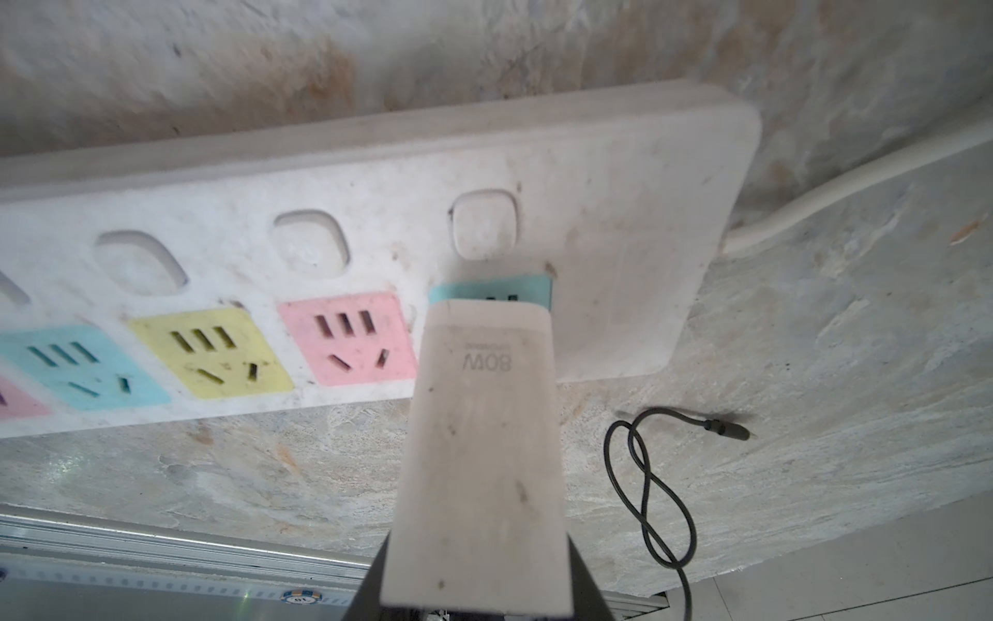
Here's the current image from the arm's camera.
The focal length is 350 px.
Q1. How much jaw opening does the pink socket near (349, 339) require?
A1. Around 4 cm.

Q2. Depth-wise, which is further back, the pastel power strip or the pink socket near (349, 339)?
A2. The pink socket.

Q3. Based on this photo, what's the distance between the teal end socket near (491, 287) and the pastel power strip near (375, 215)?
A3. Around 4 cm.

